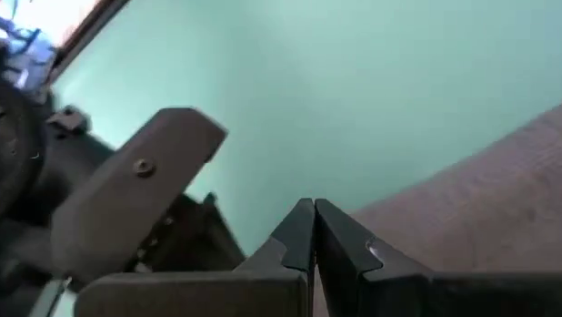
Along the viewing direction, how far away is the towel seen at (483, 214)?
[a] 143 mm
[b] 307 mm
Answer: [a]
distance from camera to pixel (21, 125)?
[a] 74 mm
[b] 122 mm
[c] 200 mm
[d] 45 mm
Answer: [b]
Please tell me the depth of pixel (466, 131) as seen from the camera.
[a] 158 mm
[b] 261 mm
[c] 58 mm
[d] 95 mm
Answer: [a]
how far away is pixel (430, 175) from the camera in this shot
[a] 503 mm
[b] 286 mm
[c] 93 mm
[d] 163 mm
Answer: [d]
